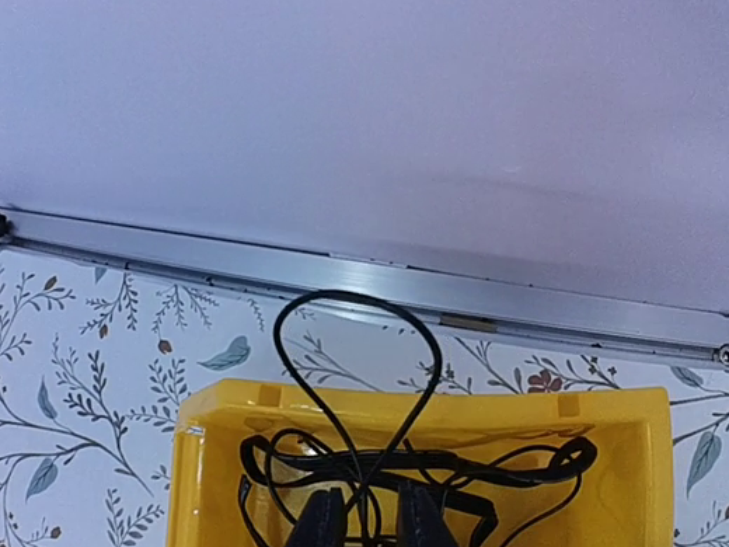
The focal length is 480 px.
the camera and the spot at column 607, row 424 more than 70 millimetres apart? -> Yep
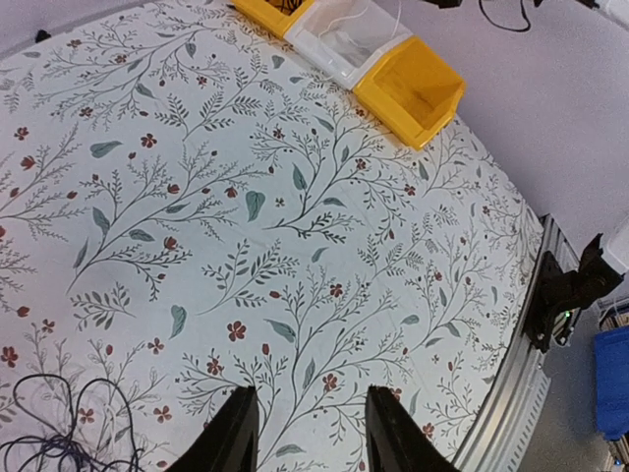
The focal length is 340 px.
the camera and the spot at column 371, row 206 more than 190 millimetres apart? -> Yep
